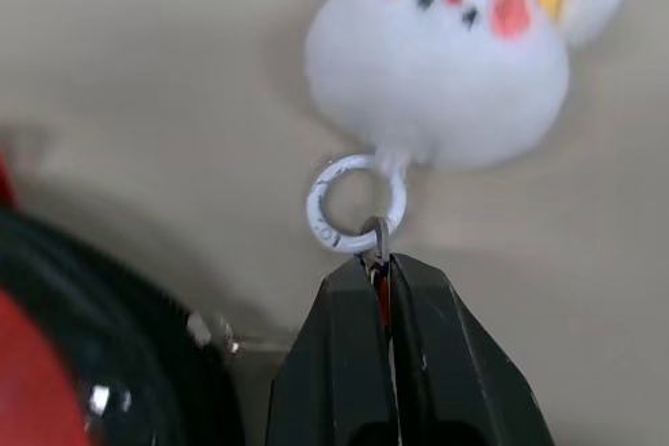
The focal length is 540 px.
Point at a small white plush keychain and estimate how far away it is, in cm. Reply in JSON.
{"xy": [435, 52], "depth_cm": 10.2}
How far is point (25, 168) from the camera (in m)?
0.13
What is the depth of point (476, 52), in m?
0.10
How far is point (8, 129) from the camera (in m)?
0.13
